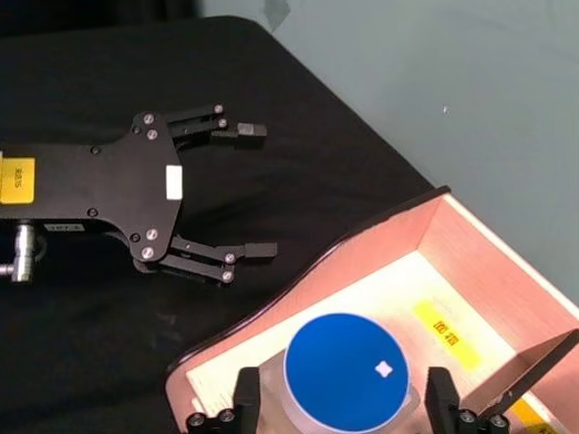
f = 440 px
Prompt: How far off is the round blue lid from whoever took this picture, in meters?
Response: 0.162 meters

Prompt: Jaw opening for the round blue lid, in meters?
Response: 0.046 meters

